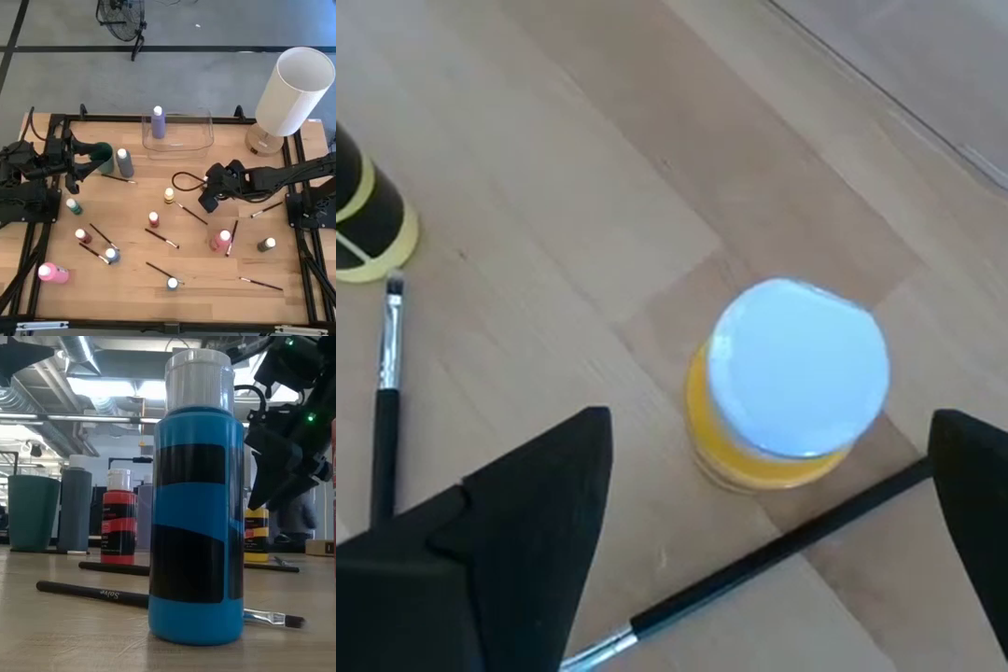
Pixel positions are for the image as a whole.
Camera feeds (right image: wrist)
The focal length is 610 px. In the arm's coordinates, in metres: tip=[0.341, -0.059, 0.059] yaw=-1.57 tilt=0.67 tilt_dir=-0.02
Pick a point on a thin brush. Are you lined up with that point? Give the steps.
Thin brush: pixel (744, 572)
Going straight down, the gripper lands at: (780, 433)
Offset right in the picture ≈ -0.003 m
Offset up in the picture ≈ -0.028 m
Picture right, in the arm's axes = (cos(yaw), sin(yaw)) = (cos(-1.57), sin(-1.57)) = (0.001, -1.000)
Picture up, in the arm's axes = (-sin(yaw), cos(yaw)) = (1.000, 0.001)
Move = offset right · picture right + offset up · picture up = -0.003 · (0.001, -1.000) + (-0.028) · (1.000, 0.001) = (-0.028, 0.003) m
New position = tip + move = (0.341, -0.059) + (-0.028, 0.003) = (0.313, -0.056) m
Distance to move = √((-0.028)² + 0.003²) = 0.028 m
Lined up (within 0.02 m)? 0.028 ≥ 0.02, so no
